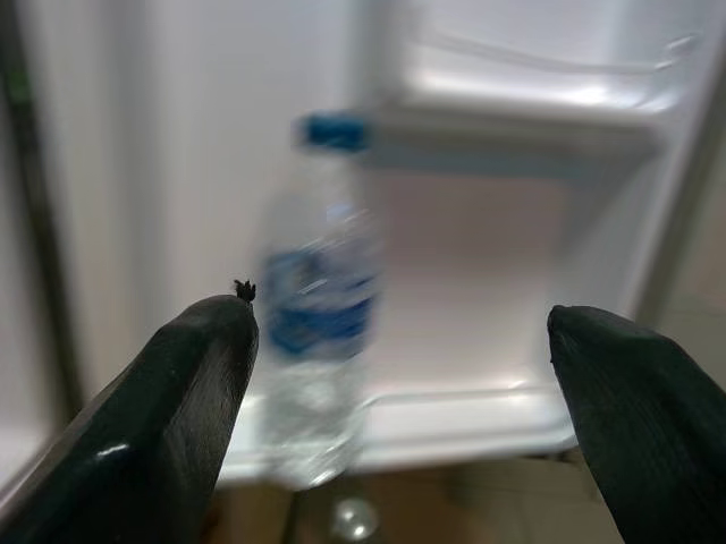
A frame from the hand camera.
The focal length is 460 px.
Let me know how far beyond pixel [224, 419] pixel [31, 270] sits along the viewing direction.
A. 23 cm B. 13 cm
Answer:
A
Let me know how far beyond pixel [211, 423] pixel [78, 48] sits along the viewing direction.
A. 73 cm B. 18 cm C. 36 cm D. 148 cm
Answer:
B
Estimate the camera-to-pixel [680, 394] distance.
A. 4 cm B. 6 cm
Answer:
B
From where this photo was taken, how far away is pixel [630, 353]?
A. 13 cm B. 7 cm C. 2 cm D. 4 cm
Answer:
B
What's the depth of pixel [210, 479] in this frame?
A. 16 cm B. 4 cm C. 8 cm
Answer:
C
